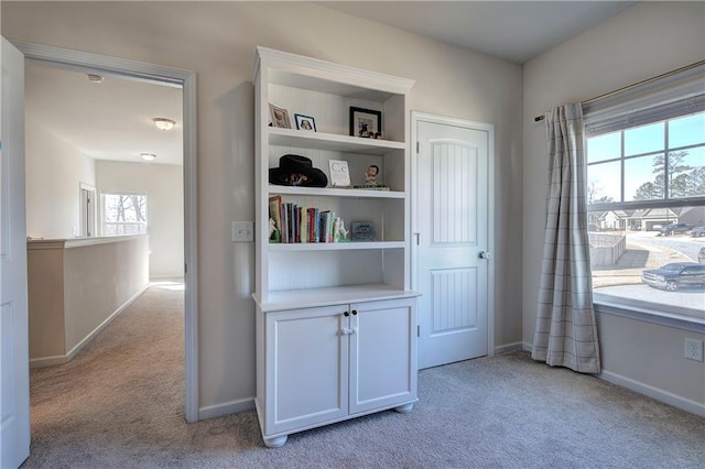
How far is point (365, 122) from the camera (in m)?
2.32
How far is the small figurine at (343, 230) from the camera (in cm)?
214.2
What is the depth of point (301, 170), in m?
1.96
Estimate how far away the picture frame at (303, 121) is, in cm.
210.7
